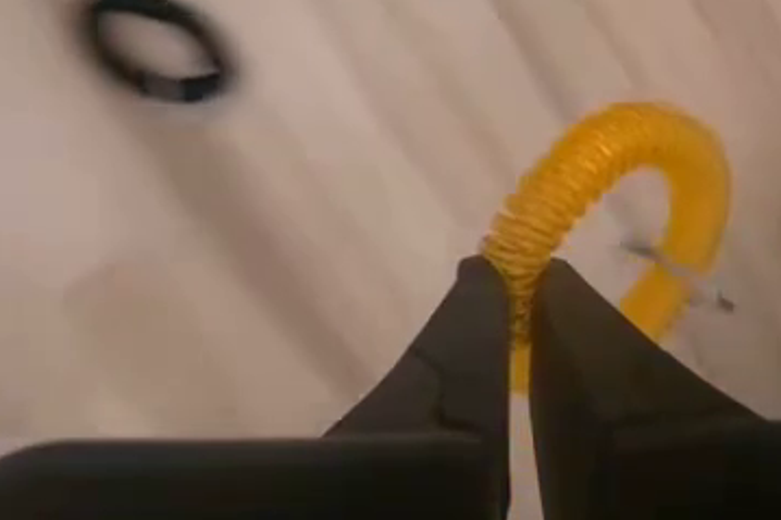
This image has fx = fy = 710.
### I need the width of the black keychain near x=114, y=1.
Approx. 1.5 in.

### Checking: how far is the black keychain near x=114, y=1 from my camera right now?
Approx. 10.4 in.

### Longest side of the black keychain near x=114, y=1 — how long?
Approx. 2.5 in.

